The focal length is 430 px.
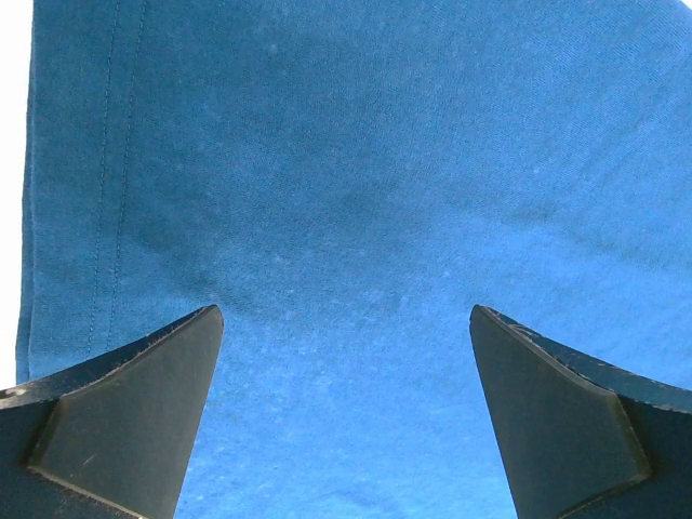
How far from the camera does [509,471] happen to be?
115 millimetres

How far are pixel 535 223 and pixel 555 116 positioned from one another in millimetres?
47

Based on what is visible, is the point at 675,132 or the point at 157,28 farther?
the point at 675,132

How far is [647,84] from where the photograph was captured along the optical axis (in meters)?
0.176

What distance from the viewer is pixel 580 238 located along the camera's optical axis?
0.205 m

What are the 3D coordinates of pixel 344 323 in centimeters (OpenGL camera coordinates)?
(-0.2, -2.6, -19.0)

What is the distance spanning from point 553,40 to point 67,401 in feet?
0.603

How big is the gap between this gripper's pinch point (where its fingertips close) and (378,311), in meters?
0.046

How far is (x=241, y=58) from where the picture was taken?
13.2 centimetres

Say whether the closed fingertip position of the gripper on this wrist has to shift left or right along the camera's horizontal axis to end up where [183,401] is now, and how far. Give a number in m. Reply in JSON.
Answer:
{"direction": "left", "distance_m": 0.044}

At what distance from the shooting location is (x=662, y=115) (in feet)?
0.606

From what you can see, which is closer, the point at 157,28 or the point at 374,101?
the point at 157,28

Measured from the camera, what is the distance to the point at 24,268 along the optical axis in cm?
14.2

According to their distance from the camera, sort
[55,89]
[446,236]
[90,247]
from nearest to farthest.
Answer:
[55,89]
[90,247]
[446,236]

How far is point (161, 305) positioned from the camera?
0.162m

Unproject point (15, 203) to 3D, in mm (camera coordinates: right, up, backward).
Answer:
(-106, 20, -133)

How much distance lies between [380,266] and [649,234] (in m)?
0.147

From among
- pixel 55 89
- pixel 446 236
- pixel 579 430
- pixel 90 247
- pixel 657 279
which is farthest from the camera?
pixel 657 279

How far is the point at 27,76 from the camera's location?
11.9cm

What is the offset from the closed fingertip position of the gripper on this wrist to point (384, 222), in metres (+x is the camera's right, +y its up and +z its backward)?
(0.016, 0.035, -0.023)

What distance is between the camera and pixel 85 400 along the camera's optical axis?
0.244ft

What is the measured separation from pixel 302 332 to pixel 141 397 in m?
0.096

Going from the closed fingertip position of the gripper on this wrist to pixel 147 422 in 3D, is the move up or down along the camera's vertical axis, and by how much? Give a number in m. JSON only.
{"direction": "down", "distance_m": 0.019}

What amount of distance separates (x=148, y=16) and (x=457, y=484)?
0.294 m

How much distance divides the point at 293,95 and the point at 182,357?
90 millimetres

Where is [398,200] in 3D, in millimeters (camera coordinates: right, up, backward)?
(20, 26, -169)

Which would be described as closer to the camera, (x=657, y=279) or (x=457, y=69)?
(x=457, y=69)
